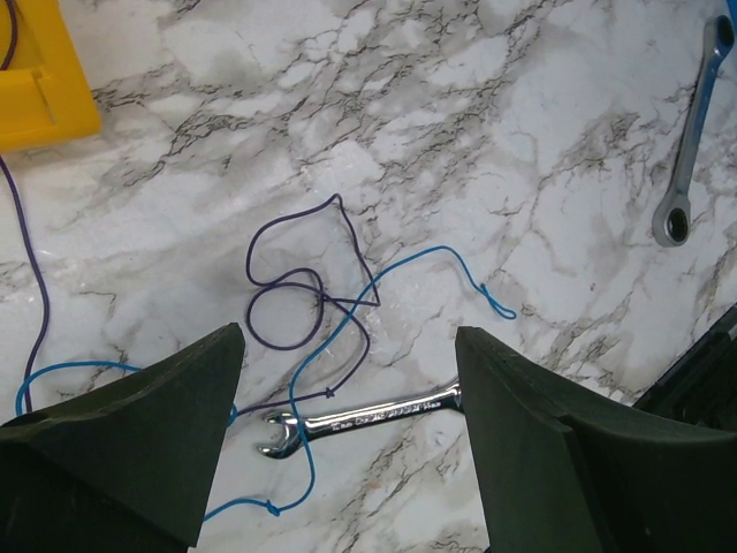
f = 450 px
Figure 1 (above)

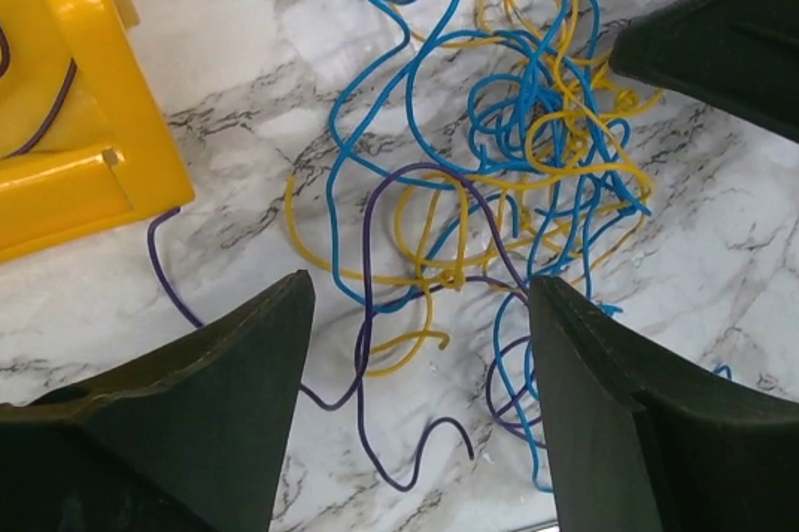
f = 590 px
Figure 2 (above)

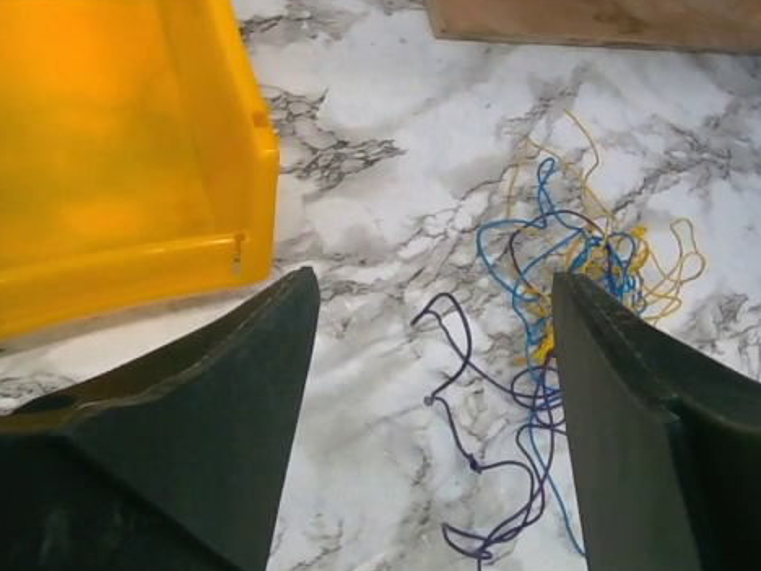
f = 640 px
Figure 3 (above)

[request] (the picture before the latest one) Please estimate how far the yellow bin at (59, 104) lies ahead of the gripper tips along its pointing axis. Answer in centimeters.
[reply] 4.9
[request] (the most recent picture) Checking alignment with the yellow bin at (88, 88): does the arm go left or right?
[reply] left
